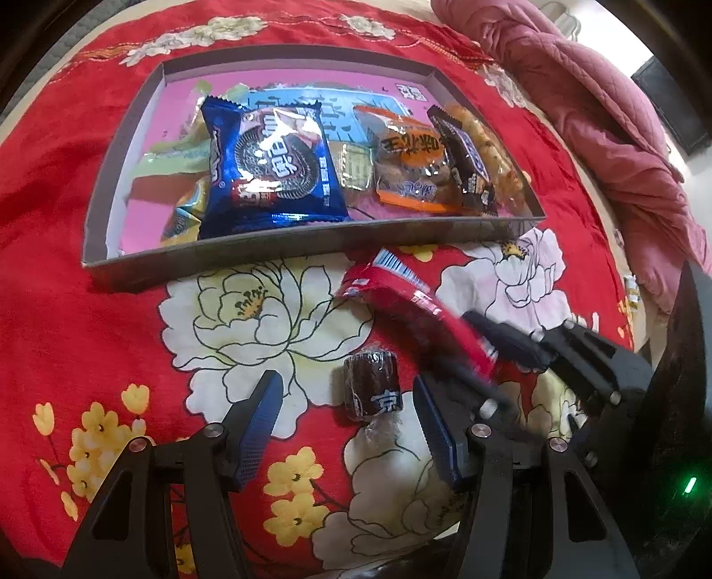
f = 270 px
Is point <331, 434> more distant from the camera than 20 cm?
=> No
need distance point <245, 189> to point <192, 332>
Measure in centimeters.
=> Around 6.8 cm
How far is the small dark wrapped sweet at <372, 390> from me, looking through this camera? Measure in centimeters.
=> Around 11.2 cm
